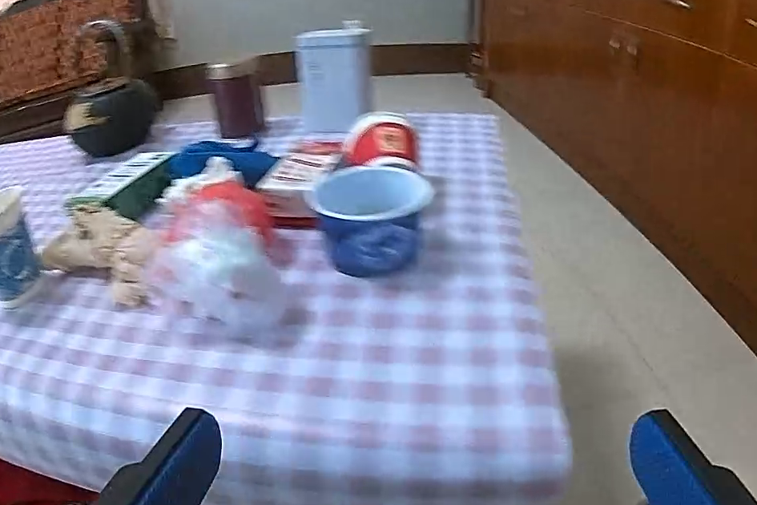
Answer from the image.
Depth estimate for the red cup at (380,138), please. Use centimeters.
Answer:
40.2 centimeters.
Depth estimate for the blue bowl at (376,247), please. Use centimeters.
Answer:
32.0 centimeters.
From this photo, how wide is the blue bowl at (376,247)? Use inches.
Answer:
It's about 2.6 inches across.
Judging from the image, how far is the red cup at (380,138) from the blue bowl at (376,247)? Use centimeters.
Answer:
Around 12.6 centimeters.
